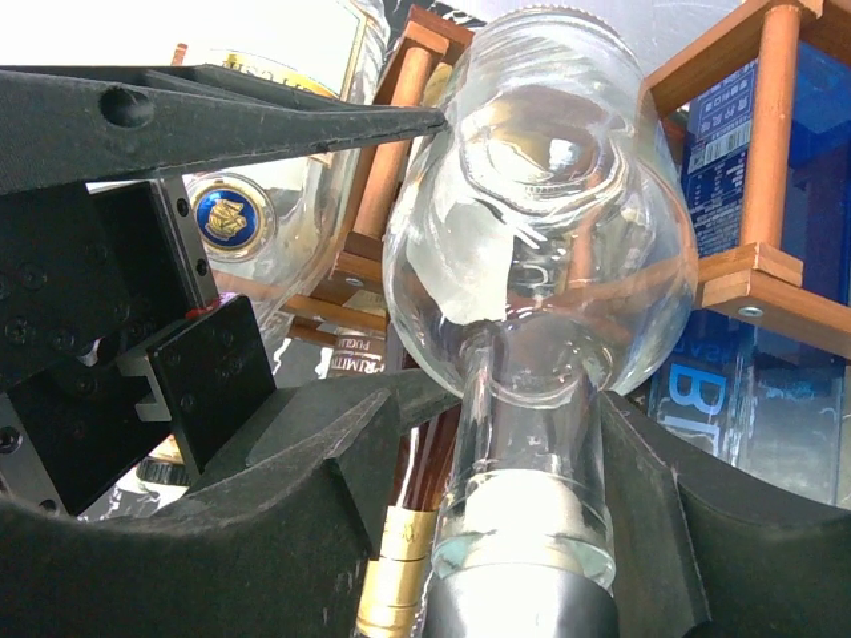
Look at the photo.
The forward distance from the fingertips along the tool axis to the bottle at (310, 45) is 183 mm.
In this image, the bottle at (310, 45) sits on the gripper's left.
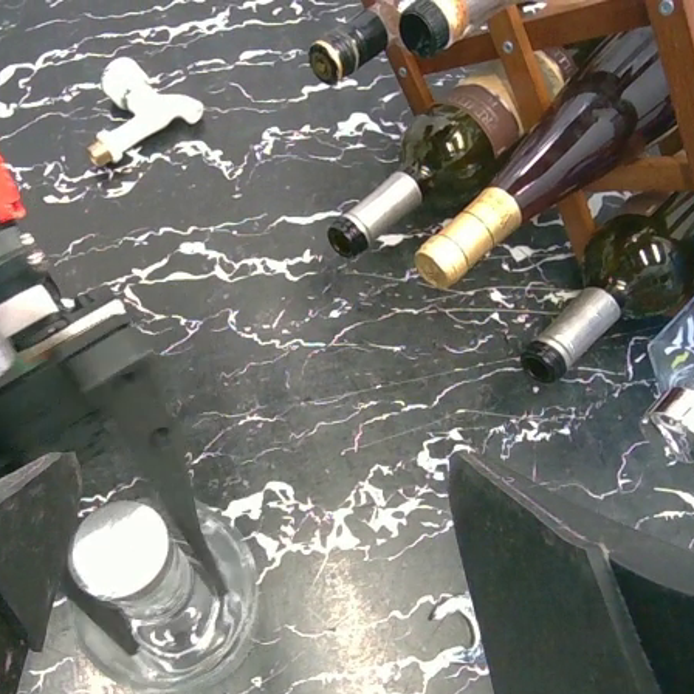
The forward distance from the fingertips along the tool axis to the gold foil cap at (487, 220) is 234 mm.
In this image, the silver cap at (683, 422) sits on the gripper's right.
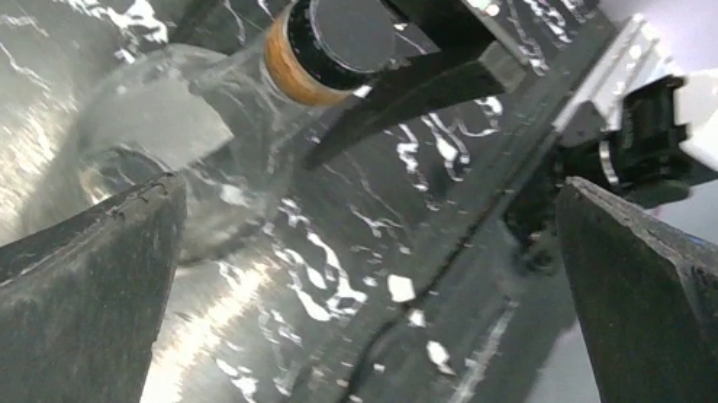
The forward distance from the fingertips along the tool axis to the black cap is 37 mm.
